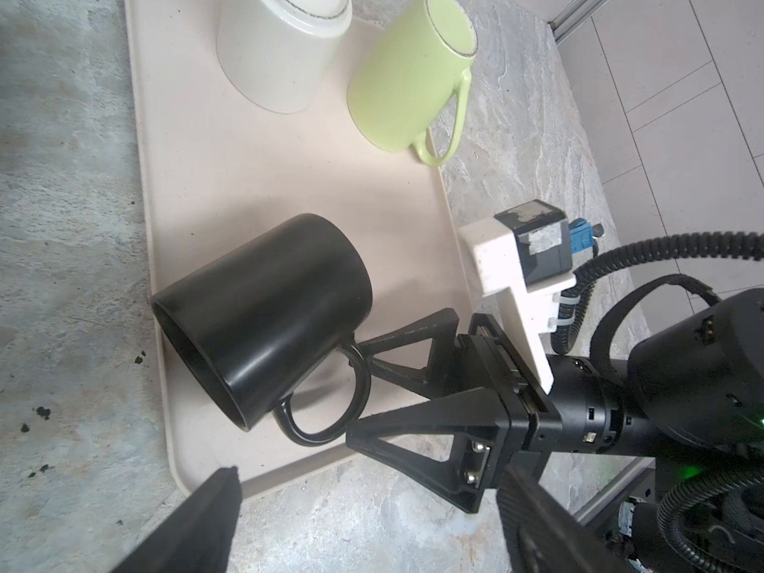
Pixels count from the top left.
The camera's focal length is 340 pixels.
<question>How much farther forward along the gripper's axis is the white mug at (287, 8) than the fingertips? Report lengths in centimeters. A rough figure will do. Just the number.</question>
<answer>21</answer>
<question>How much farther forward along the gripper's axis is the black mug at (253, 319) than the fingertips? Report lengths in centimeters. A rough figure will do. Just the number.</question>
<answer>8</answer>
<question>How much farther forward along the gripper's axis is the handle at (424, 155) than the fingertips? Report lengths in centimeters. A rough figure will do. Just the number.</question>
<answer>31</answer>
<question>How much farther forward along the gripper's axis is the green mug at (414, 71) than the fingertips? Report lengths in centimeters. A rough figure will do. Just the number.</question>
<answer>26</answer>
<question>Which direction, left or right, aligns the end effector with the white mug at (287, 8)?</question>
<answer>left</answer>
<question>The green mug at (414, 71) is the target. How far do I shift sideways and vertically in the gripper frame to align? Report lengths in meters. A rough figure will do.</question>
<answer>right: 0.04 / up: 0.11</answer>
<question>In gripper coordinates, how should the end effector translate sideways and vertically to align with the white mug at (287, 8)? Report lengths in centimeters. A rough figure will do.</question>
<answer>left: 5 / up: 14</answer>
